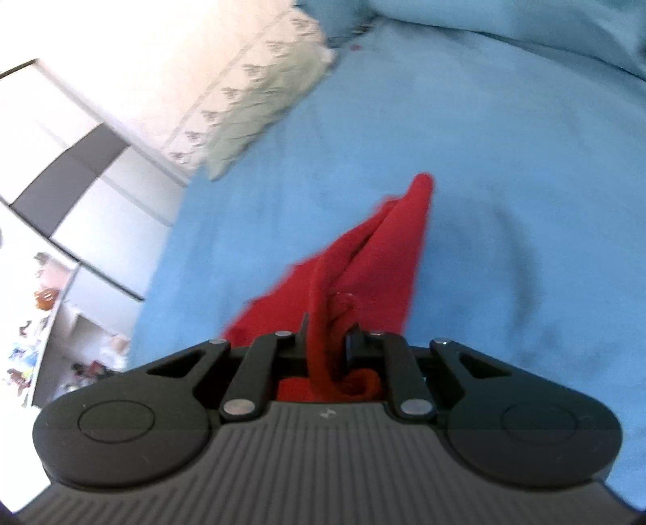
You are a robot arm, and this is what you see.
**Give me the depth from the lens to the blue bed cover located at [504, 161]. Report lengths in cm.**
22.7

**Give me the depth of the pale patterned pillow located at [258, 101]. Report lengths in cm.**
93.4

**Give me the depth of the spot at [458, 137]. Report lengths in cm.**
28.7

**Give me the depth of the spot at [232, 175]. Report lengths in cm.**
93.1

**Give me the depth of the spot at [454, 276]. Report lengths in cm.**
21.2

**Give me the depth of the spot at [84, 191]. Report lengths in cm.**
97.4

